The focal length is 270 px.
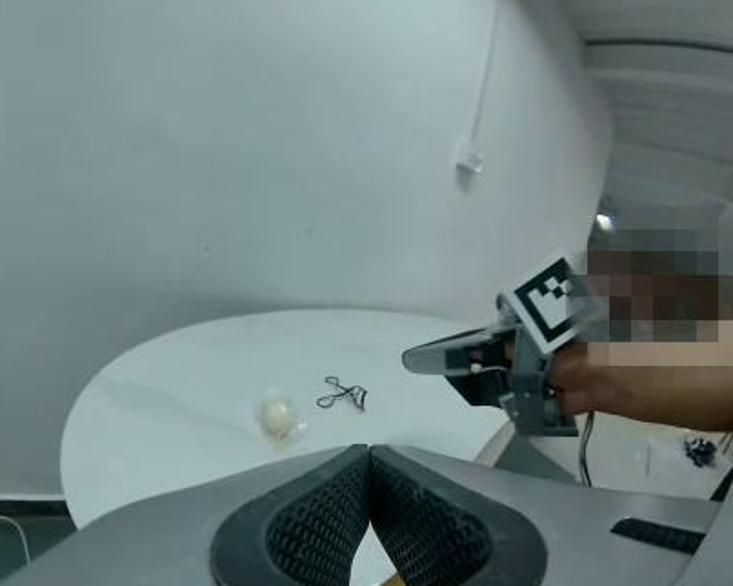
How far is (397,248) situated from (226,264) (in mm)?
520

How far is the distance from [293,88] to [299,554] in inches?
30.04

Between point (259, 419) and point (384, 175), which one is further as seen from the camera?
point (384, 175)

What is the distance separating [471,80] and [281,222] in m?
0.830

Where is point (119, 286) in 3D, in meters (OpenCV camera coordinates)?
(-0.549, -0.023, 0.488)

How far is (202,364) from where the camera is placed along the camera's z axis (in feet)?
1.361

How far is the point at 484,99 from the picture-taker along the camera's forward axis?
87.2 centimetres

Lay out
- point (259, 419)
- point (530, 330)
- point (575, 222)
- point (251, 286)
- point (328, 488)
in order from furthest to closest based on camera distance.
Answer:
point (575, 222), point (251, 286), point (259, 419), point (530, 330), point (328, 488)

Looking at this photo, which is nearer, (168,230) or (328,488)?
(328,488)

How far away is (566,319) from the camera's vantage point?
0.628 feet

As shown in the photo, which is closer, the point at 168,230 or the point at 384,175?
the point at 168,230

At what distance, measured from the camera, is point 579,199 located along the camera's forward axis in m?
1.619

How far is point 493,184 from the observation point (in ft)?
3.452

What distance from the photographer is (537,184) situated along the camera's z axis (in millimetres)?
1245

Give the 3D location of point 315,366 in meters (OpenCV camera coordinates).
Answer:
(-0.097, 0.141, 0.507)

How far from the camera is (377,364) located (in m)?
0.571

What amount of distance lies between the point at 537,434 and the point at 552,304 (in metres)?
0.126

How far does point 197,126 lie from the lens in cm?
48.3

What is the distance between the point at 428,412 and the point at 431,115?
84.2 centimetres

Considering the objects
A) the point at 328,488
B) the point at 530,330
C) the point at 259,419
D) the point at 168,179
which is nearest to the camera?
the point at 328,488

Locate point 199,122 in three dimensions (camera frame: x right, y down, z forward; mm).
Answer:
(-349, -367, 482)

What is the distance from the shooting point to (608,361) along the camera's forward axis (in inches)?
7.50

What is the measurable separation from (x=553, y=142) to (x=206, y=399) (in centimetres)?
178.5
